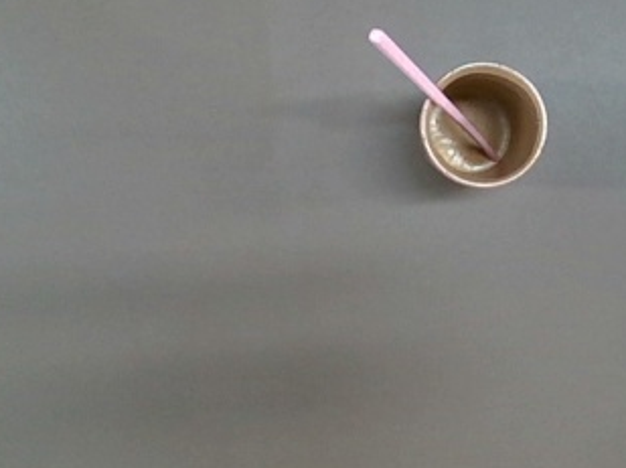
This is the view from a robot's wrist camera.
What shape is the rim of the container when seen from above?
Round, like a circle
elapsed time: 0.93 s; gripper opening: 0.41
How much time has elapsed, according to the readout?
0.93 s
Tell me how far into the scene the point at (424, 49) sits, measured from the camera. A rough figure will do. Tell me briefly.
61 centimeters, roughly.
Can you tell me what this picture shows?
A brownish cup with a thin pink stick leaning in it sits on a plain grey surface.
